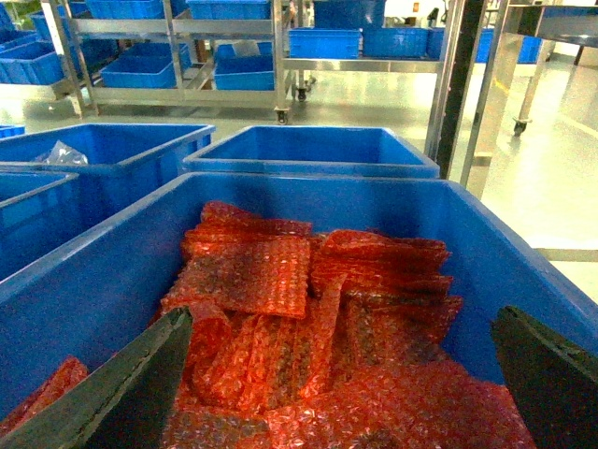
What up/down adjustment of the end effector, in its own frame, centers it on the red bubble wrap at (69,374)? down: 5.0 inches
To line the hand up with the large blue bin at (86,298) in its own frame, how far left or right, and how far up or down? left: 6.7 inches; down: 4.3 inches
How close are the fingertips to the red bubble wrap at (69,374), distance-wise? 8.7 inches
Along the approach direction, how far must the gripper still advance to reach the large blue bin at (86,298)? 5.3 inches
